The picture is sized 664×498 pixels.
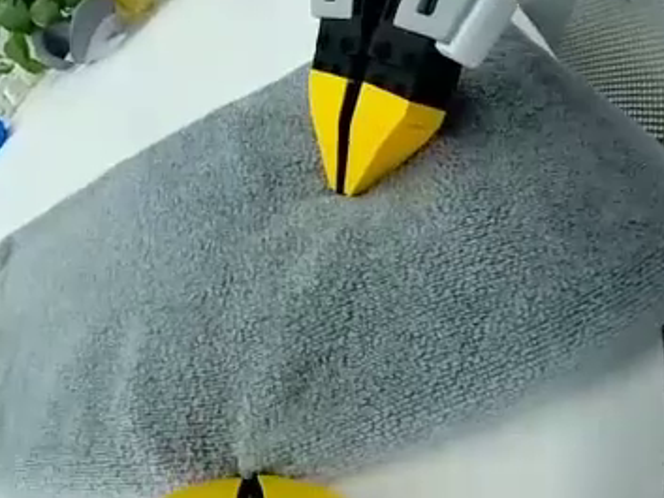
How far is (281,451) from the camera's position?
109 millimetres

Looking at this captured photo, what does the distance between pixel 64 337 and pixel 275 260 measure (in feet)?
0.38

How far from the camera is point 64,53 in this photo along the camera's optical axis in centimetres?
46.0

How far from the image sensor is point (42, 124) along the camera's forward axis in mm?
382

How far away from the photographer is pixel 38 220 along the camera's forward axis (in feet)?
0.76

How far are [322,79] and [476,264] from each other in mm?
91

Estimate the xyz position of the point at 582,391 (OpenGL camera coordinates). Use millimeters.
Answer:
(81, -41, -101)

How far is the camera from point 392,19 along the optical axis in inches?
4.73

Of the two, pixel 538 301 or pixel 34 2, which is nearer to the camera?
pixel 538 301

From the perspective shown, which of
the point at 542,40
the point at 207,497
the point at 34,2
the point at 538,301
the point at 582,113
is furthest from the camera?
the point at 34,2

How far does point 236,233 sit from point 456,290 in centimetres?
8.9

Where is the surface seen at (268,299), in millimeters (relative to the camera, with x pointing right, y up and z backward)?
(-22, -18, -136)

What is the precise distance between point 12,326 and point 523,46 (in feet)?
1.06

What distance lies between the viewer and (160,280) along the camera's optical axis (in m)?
0.16

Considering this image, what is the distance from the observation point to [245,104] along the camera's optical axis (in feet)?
0.67

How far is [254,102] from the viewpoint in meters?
0.20

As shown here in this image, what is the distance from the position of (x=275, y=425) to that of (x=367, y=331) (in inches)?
1.61

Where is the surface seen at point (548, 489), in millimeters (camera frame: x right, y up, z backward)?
(68, -67, -89)

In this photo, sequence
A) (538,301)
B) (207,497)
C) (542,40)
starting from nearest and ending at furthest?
(207,497) < (538,301) < (542,40)

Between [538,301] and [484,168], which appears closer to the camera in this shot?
[538,301]

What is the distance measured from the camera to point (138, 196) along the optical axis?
0.19m

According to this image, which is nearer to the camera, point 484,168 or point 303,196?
point 484,168

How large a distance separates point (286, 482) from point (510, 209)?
111mm
